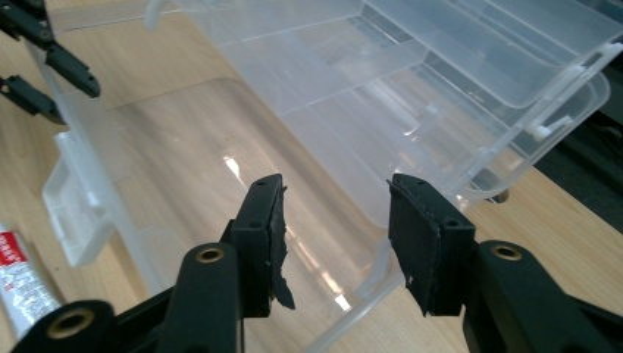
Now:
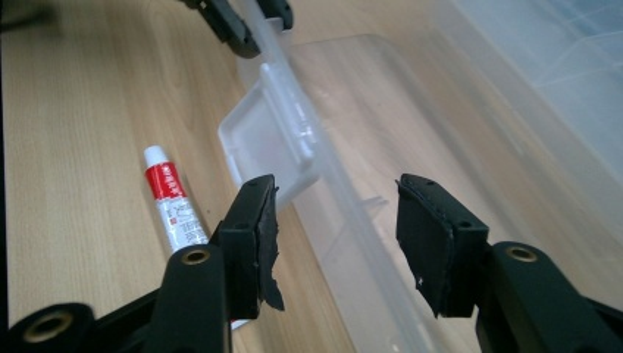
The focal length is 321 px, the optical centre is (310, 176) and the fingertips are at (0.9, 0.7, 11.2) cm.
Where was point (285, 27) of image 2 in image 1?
[94, 95]
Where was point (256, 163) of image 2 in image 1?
[85, 217]
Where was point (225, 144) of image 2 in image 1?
[50, 205]
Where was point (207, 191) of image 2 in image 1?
[55, 250]
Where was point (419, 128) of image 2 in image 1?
[265, 153]
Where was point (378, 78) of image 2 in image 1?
[226, 116]
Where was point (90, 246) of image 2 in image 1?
out of view
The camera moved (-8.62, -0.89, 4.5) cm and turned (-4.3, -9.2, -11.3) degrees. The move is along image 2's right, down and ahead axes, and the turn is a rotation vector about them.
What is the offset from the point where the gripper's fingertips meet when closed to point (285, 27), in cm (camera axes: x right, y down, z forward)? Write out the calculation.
Same point in image 1: (94, 95)
Lens distortion: small
Corrected for the turn = (94, 95) rotated by (4.3, 9.2, 11.3) degrees = (178, 43)
Shift in x = 178 - 285 = -107 px
Pixels from centre = 178 - 310 = -132 px
Depth = (focal length * move right - pixels from centre * move ahead) / shift = (321 * (-8.62) - (-132) * 4.5) / (-107) = (-2767.02 - (-594)) / (-107) = -2173.02 / (-107) = 20.3 cm
Right of the camera = (x - centre x) * depth / focal length = (285 - 310) * 20.3 / 321 = -1.6 cm
Down from the camera = (y - centre y) * depth / focal length = (27 - 176) * 20.3 / 321 = -9.4 cm
From the fingertips = (right, down, depth) - fingertips = (-1.6, -9.4, 20.3) - (0.9, 0.7, 11.2) = (-2.5, -10.1, 9.1) cm
Would closing now pinch that exact spot? no
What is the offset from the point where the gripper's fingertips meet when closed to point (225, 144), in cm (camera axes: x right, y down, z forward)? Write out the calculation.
Same point in image 1: (50, 205)
Lens distortion: small
Corrected for the turn = (50, 205) rotated by (4.3, 9.2, 11.3) degrees = (127, 138)
Shift in x = 127 - 225 = -98 px
Pixels from centre = 127 - 310 = -183 px
Depth = (focal length * move right - pixels from centre * move ahead) / shift = (321 * (-8.62) - (-183) * 4.5) / (-98) = (-2767.02 - (-823.5)) / (-98) = -1943.52 / (-98) = 19.8 cm
Right of the camera = (x - centre x) * depth / focal length = (225 - 310) * 19.8 / 321 = -5.2 cm
Down from the camera = (y - centre y) * depth / focal length = (144 - 176) * 19.8 / 321 = -2.0 cm
From the fingertips = (right, down, depth) - fingertips = (-5.2, -2.0, 19.8) - (0.9, 0.7, 11.2) = (-6.1, -2.7, 8.6) cm
Would closing now pinch that exact spot? no
